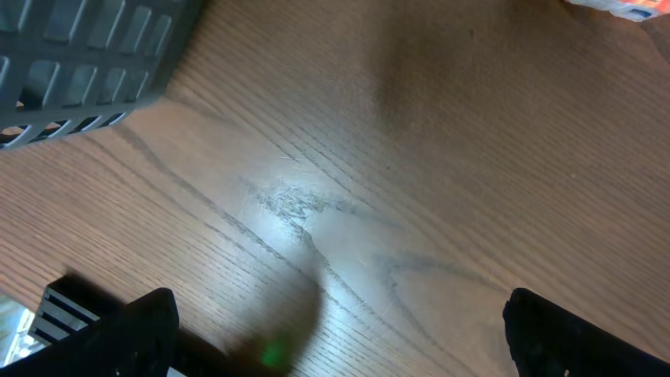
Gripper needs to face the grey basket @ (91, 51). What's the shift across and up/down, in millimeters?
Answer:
115 millimeters left; 61 millimeters up
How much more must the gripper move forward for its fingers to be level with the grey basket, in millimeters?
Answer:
99 millimeters
